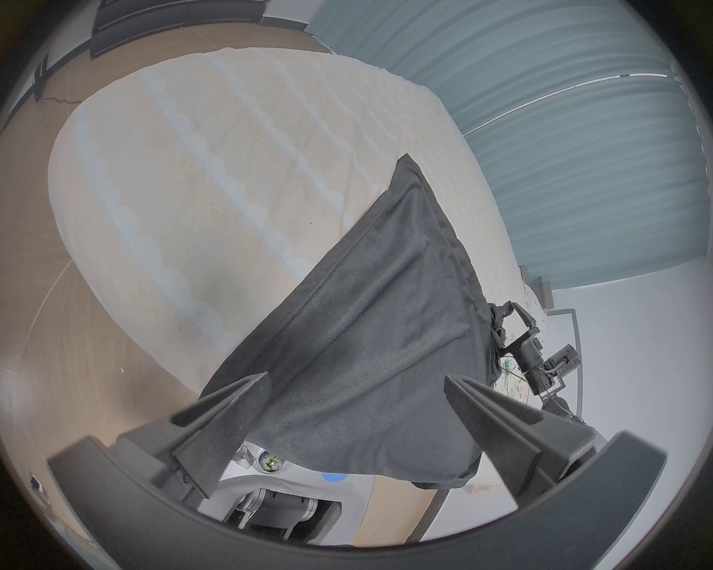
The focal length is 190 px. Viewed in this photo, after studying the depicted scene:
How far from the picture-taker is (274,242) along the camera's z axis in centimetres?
14.2

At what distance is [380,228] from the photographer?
0.688ft

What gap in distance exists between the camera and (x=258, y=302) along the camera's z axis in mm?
129

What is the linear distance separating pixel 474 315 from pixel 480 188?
0.727 m

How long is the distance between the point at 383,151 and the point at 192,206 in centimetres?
27.0

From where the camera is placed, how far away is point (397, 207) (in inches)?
9.28

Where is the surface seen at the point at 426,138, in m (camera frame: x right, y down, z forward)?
(0.181, -0.381, 0.410)

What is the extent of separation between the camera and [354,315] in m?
0.167

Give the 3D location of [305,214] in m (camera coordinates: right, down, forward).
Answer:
(-0.045, -0.063, 0.163)

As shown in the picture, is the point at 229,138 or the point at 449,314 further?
the point at 449,314

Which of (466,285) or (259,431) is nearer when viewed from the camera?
(259,431)

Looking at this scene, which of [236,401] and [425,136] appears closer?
[236,401]

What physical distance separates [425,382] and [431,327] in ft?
0.241

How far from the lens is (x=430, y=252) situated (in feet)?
0.905

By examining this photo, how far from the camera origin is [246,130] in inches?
5.20

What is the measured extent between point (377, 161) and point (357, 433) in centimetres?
32.9

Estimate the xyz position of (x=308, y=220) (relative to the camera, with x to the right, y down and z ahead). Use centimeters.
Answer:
(-4.2, -5.8, 16.4)

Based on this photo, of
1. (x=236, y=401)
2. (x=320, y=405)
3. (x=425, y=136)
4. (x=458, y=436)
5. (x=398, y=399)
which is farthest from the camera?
(x=425, y=136)

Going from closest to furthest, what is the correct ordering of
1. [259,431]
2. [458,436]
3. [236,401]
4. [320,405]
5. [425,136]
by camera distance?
1. [236,401]
2. [259,431]
3. [320,405]
4. [458,436]
5. [425,136]

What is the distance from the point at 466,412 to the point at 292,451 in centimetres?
13.4

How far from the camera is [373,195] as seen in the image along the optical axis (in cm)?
22.6

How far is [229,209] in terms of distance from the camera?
4.78 inches

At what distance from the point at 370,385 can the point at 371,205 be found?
196 millimetres
